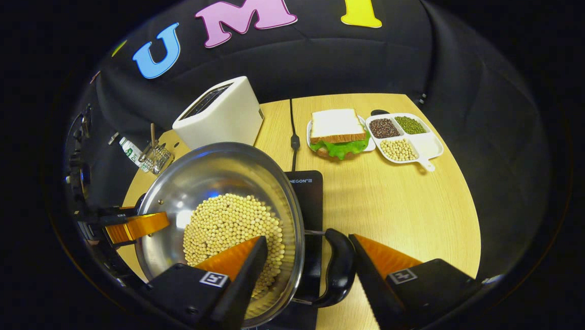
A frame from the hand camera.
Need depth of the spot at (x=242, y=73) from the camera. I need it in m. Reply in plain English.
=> The spot at (x=242, y=73) is at a depth of 0.545 m.
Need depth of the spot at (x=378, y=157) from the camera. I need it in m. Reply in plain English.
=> The spot at (x=378, y=157) is at a depth of 0.284 m.
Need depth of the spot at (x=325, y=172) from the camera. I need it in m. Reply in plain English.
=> The spot at (x=325, y=172) is at a depth of 0.294 m.
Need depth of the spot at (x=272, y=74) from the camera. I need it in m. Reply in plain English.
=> The spot at (x=272, y=74) is at a depth of 0.557 m.
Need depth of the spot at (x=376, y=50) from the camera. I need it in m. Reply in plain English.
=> The spot at (x=376, y=50) is at a depth of 0.429 m.
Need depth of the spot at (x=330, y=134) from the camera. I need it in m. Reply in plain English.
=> The spot at (x=330, y=134) is at a depth of 0.287 m.
